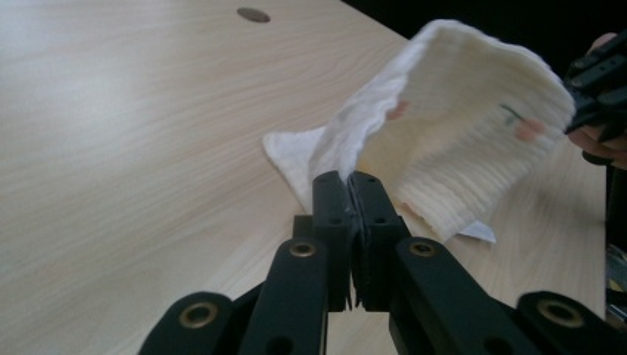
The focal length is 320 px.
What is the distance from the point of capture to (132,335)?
160 mm

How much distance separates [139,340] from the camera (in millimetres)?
159

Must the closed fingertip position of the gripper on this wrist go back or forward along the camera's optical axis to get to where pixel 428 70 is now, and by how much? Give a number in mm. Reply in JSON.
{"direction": "forward", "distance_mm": 37}

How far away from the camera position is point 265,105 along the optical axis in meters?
0.324

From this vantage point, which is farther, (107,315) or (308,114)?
(308,114)

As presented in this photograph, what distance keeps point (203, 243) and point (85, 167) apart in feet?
0.323

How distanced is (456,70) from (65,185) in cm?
23.9

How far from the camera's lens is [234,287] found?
191 mm

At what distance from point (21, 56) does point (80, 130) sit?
0.107 meters

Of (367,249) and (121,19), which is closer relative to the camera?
(367,249)

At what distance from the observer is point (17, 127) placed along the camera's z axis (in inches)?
8.75

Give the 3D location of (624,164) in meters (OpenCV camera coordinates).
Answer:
(0.289, -0.012, 0.297)

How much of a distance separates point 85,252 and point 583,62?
1.158ft

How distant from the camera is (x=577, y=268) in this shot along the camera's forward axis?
0.290 m

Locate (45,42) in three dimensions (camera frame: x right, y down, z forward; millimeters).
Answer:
(-247, -125, 293)

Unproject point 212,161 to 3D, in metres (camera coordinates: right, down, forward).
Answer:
(-0.080, -0.012, 0.253)

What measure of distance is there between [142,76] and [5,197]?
0.156 metres

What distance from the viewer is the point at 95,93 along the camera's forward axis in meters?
0.266

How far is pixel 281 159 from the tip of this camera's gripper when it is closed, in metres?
0.169

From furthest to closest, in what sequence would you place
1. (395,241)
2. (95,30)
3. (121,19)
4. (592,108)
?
(121,19)
(95,30)
(592,108)
(395,241)

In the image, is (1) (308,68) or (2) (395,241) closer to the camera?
(2) (395,241)

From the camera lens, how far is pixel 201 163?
24.8 cm

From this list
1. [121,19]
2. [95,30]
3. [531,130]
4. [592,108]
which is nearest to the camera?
[531,130]

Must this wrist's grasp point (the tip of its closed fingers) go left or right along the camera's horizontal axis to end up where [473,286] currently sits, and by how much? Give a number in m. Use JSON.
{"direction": "right", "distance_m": 0.020}

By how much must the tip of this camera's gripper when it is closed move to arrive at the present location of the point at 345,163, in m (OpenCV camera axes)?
(0.002, -0.013, 0.003)

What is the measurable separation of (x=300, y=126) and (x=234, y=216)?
0.128 meters

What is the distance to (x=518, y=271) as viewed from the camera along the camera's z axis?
0.266m
